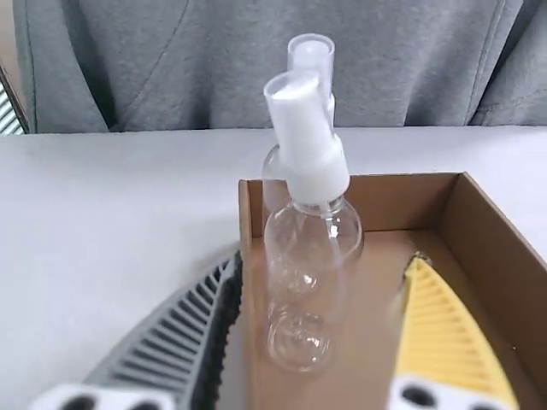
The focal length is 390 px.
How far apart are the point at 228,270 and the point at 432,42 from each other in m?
0.37

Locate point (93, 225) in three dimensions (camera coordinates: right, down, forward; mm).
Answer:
(-149, 16, 321)

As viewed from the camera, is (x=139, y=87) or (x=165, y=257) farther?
(x=139, y=87)

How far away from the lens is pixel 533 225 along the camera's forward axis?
0.31 meters

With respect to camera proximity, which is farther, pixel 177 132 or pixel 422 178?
pixel 177 132

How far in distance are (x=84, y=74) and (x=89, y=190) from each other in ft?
0.47

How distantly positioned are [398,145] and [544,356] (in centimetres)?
25.6

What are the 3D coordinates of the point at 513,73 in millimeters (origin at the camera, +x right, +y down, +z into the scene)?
(252, -141, 406)

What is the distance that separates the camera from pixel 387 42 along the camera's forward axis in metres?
0.38

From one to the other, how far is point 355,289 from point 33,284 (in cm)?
22.2

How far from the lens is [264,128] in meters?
0.44

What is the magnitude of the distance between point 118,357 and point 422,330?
0.07 m

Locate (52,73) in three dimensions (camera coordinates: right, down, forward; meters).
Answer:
(-0.226, -0.136, 0.395)

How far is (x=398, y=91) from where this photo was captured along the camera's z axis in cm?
42.1

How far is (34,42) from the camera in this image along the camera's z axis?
0.37m

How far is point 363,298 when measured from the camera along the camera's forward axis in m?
0.26

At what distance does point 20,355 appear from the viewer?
222 millimetres

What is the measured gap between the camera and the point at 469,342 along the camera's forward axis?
0.271 ft

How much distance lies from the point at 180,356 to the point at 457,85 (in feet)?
1.42

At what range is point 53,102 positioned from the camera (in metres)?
0.42

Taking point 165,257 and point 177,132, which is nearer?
point 165,257
